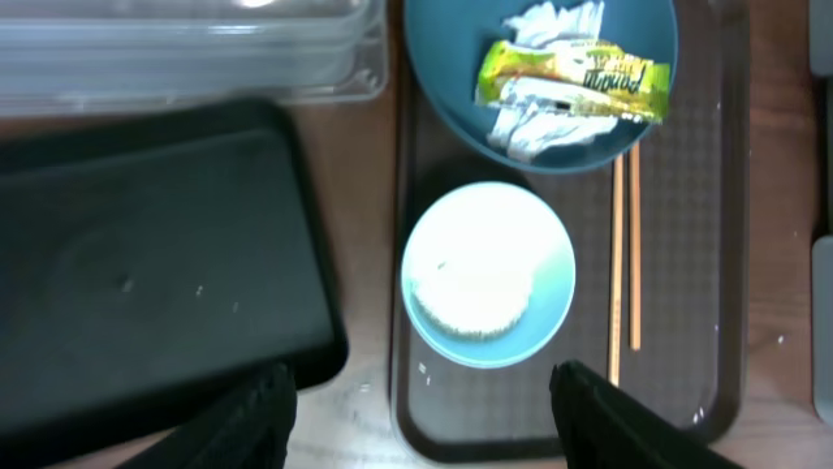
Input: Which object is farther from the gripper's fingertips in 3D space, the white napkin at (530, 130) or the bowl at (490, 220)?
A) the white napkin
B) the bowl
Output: A) the white napkin
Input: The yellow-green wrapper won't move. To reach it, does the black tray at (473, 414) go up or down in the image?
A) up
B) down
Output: A) up
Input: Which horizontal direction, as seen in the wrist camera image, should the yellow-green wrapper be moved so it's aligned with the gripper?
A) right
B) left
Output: B) left
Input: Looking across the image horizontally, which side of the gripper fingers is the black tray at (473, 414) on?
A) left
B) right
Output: B) right
